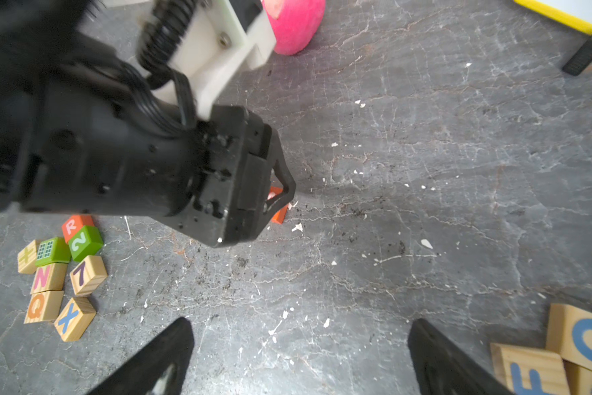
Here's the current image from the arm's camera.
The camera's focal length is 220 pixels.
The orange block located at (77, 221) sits 28 cm from the camera.
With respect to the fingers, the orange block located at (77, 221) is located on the left.
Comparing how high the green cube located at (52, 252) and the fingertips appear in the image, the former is higher.
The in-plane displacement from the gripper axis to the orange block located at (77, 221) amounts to 29 cm left and 6 cm down.
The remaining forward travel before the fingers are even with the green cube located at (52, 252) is 15 cm.
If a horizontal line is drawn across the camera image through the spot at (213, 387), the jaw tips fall above it.
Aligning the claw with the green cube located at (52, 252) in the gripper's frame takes 31 cm left and 9 cm down.
